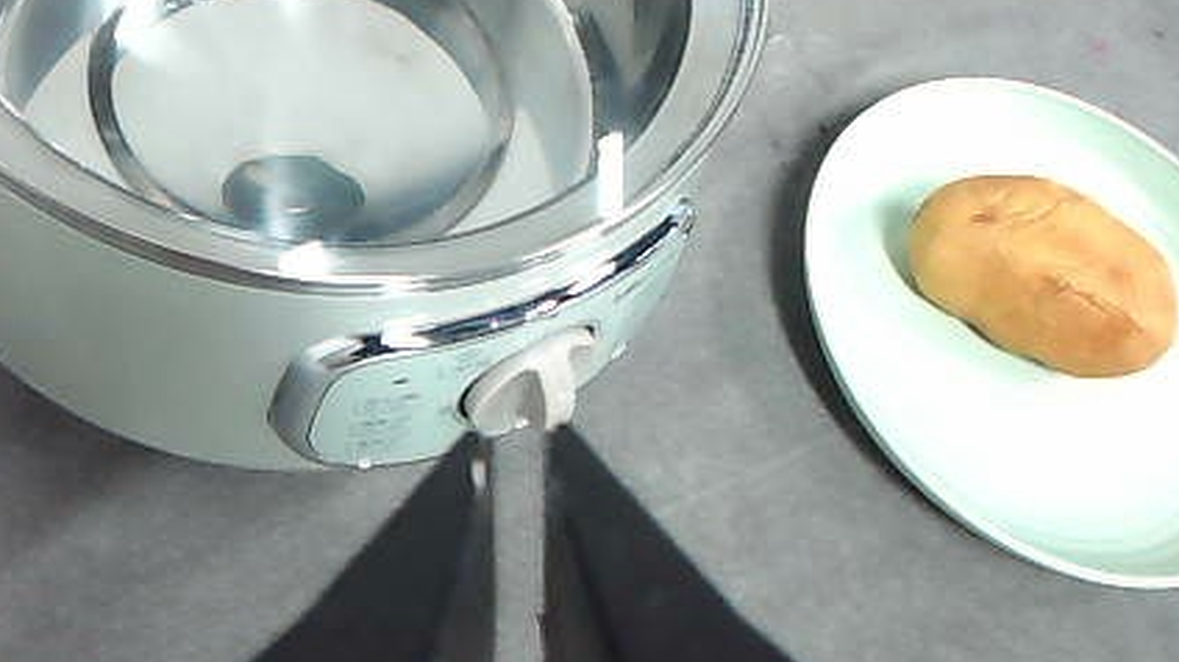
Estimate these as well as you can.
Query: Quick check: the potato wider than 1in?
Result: Yes.
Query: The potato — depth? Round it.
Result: 18in.
